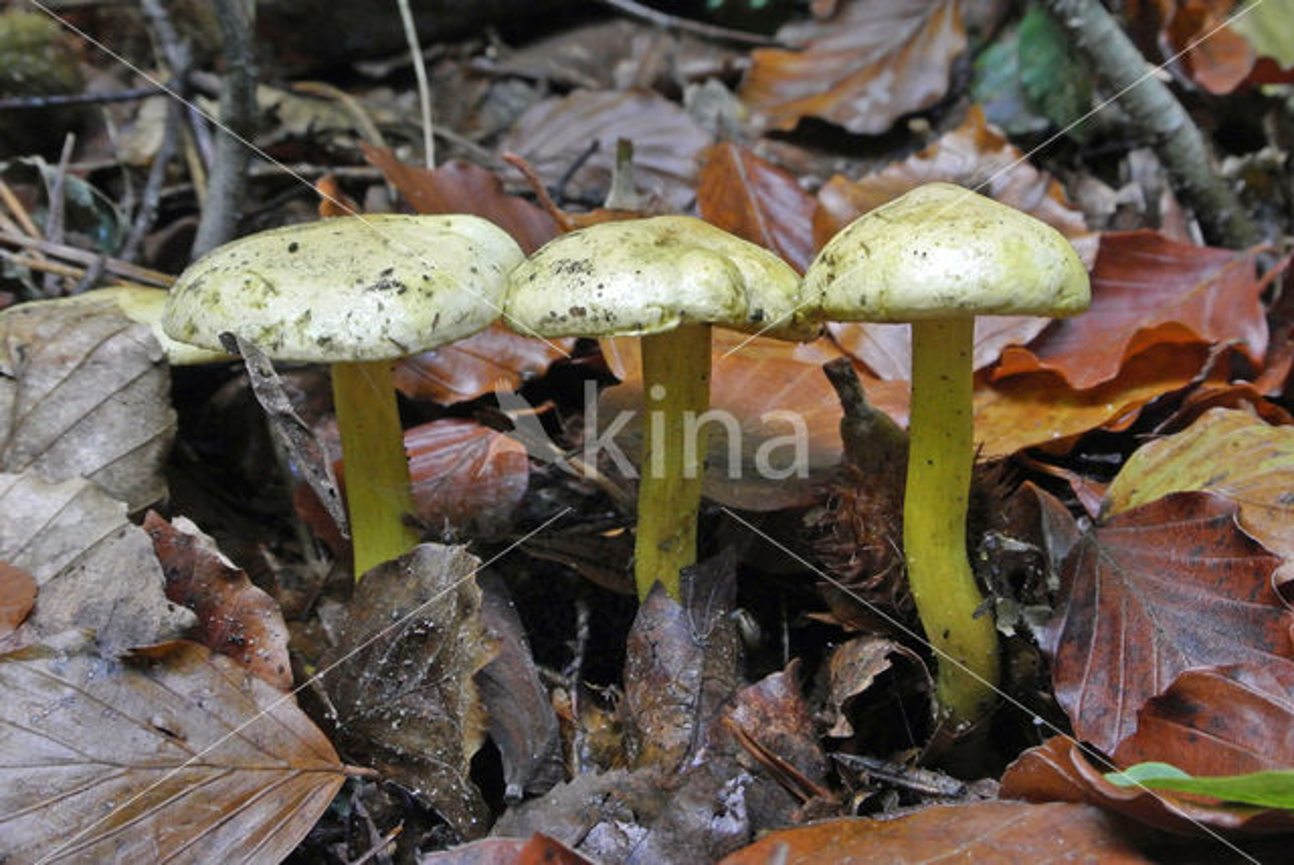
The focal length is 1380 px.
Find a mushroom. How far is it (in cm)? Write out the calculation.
Location: (941, 306)
Endpoints: (941, 184), (953, 722)
Apparent span = √((953 − 941)² + (722 − 184)²) = 538 px
True span ≈ 8.9 cm
Distance = focal length × true span / apparent span = 1380 × 8.9 / 538 = 22.8 cm
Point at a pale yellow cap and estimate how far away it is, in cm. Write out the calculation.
Location: (945, 263)
Endpoints: (809, 267), (1080, 261)
Apparent span = √((1080 − 809)² + (267 − 261)²) = 271 px
True span ≈ 4.3 cm
Distance = focal length × true span / apparent span = 1380 × 4.3 / 271 = 21.9 cm
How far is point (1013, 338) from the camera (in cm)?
31.9
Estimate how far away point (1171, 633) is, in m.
0.240
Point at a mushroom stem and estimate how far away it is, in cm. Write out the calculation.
Location: (945, 518)
Endpoints: (933, 320), (957, 724)
Apparent span = √((957 − 933)² + (724 − 320)²) = 405 px
True span ≈ 7.4 cm
Distance = focal length × true span / apparent span = 1380 × 7.4 / 405 = 25.2 cm
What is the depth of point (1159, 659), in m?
0.238
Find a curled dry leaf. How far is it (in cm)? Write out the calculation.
Location: (415, 678)
Endpoints: (405, 556), (459, 835)
Apparent span = √((459 − 405)² + (835 − 556)²) = 284 px
True span ≈ 5.2 cm
Distance = focal length × true span / apparent span = 1380 × 5.2 / 284 = 25.3 cm
